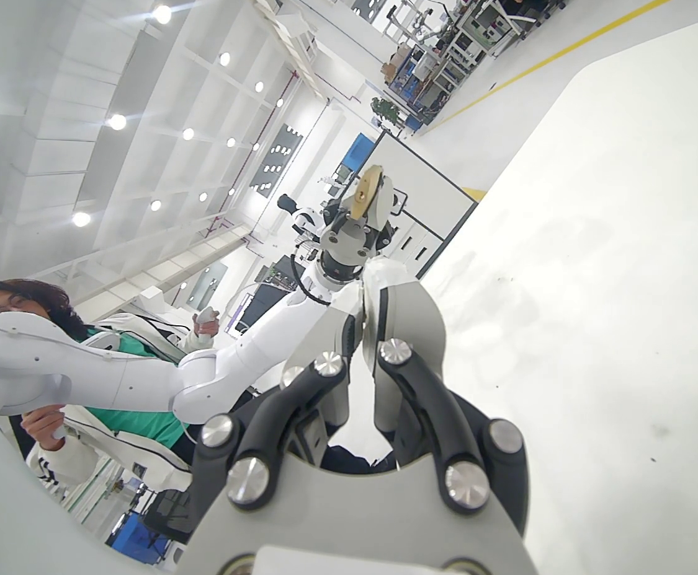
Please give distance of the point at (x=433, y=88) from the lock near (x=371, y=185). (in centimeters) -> 677.0 cm
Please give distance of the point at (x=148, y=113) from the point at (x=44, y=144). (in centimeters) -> 136.3 cm
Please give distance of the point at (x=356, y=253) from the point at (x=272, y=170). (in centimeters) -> 657.5 cm
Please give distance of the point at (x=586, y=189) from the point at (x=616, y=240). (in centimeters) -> 10.0 cm
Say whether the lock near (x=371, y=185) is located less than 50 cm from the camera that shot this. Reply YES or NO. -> YES
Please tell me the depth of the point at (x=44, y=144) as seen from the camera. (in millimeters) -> 2691 mm
